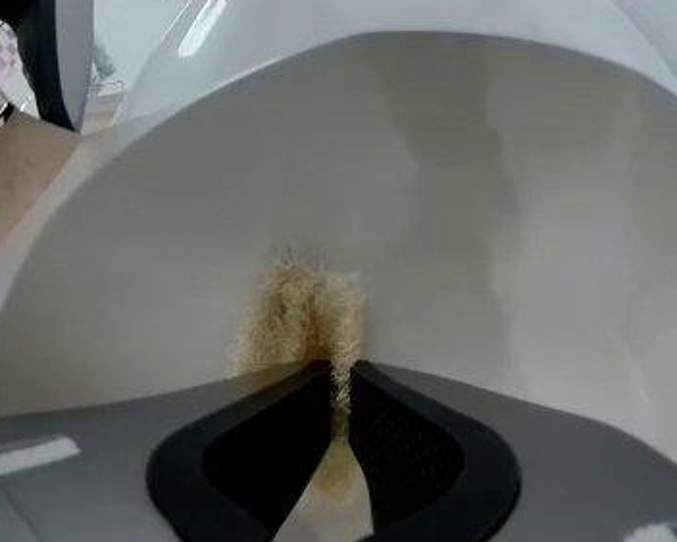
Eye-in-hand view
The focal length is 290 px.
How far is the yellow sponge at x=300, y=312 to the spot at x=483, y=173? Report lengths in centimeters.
~9.8 centimeters
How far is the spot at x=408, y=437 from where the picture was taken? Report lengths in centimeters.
~7.7 centimeters
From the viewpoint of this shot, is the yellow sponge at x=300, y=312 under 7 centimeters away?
No
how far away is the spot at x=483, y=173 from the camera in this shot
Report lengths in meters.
~0.111 meters
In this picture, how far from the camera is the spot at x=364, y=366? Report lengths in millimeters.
~110 millimeters
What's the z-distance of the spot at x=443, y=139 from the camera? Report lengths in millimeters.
~105 millimeters
